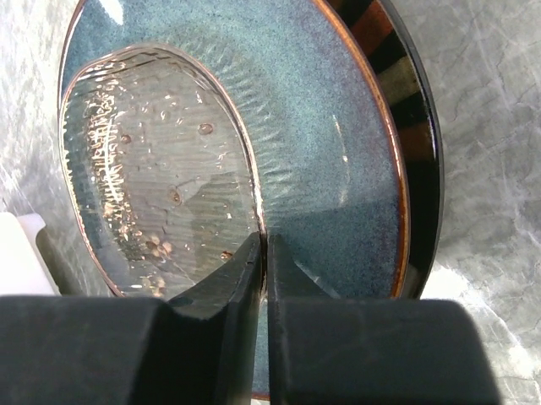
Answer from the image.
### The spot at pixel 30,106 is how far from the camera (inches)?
12.8 in

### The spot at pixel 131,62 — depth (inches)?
6.4 in

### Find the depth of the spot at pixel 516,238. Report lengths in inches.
5.0 in

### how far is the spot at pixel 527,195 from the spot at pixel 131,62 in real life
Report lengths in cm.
18.2 cm

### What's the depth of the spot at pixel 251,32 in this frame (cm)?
12.1 cm

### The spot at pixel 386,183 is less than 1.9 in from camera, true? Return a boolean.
false

